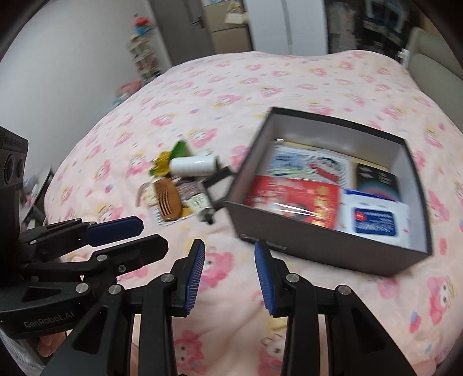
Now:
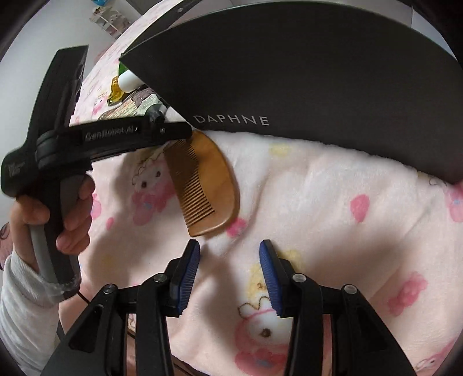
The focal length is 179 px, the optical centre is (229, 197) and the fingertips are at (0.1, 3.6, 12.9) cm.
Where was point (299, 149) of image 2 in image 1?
[299, 264]
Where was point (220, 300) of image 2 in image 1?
[247, 339]
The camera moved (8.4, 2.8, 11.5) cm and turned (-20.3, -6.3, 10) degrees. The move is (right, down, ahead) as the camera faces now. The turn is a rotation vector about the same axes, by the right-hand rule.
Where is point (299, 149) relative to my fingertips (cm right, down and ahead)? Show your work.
In image 1: (299, 264)
Lens distortion: too large to triangulate
Depth ≈ 12.6 cm
Right of the camera ≈ 5.4 cm
Down from the camera ≈ -3.7 cm
Offset = (right, down, depth) − fingertips = (5.4, -3.7, 12.6) − (0.1, 3.6, 12.9) = (5.3, -7.3, -0.3) cm
Between the fingers? no
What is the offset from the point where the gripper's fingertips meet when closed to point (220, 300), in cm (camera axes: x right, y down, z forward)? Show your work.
In image 1: (247, 339)
Lens distortion: too large to triangulate
Depth ≈ 11.2 cm
Right of the camera ≈ -0.6 cm
Down from the camera ≈ 7.3 cm
Offset = (right, down, depth) − fingertips = (-0.6, 7.3, 11.2) − (0.1, 3.6, 12.9) = (-0.7, 3.7, -1.7) cm
Between the fingers? no
